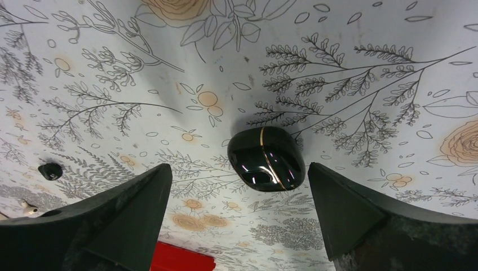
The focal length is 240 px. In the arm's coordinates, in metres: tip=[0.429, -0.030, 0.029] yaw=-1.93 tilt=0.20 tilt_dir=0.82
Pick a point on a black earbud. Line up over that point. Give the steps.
Black earbud: pixel (50, 169)
Going straight down, the gripper lands at: (240, 165)
Gap right in the image ≈ -0.201 m
Gap up in the image ≈ -0.077 m
Image right, in the arm's axes = (cos(yaw), sin(yaw)) = (cos(-1.93), sin(-1.93)) = (-0.352, -0.936)
Image up, in the arm's axes = (-sin(yaw), cos(yaw)) = (0.936, -0.352)
Move = gap right × image right + gap up × image up = -0.201 × (-0.352, -0.936) + (-0.077) × (0.936, -0.352) = (-0.001, 0.215) m
New position = tip + move = (0.429, -0.030) + (-0.001, 0.215) = (0.428, 0.185) m
Length of the move = √((-0.001)² + 0.215²) = 0.215 m
Already lined up (within 0.02 m)? 0.215 ≥ 0.02, so no
